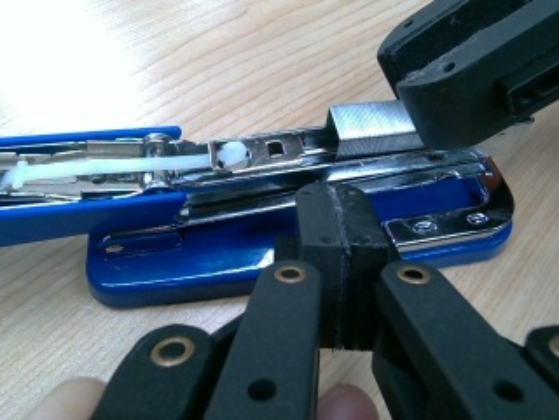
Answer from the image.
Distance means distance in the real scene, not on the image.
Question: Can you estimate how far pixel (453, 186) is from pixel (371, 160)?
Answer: Around 3.6 cm.

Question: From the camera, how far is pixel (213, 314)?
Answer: Around 11.1 cm.

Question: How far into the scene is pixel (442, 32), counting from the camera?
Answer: Around 10.1 cm.

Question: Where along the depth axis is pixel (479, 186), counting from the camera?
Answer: Around 12.1 cm.

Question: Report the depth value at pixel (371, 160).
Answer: Around 10.8 cm.

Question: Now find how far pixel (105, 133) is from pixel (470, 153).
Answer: Around 10.7 cm.

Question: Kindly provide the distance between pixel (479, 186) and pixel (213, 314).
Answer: Around 9.3 cm.

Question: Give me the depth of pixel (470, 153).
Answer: Around 11.6 cm.

